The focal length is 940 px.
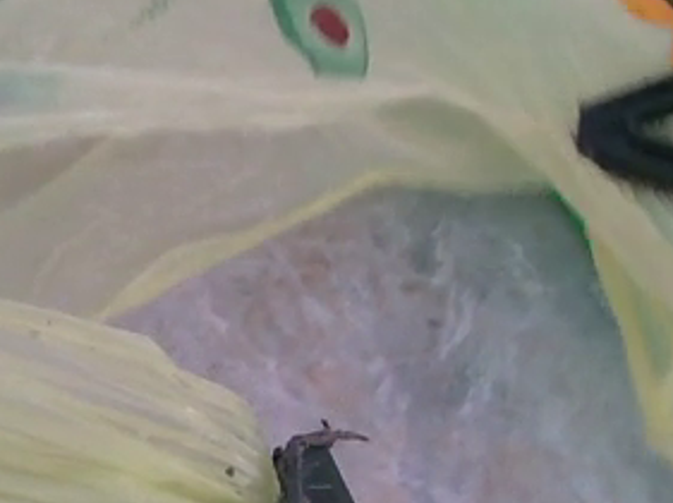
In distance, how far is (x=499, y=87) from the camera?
25.4cm

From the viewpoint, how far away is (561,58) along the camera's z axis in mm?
256

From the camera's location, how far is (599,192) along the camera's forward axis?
245 millimetres

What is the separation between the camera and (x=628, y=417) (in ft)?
1.271

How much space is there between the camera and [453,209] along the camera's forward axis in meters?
0.410

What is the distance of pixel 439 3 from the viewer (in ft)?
0.863

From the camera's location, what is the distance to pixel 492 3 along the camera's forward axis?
26.1 cm

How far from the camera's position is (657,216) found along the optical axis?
240 mm

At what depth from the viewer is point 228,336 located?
14.04 inches
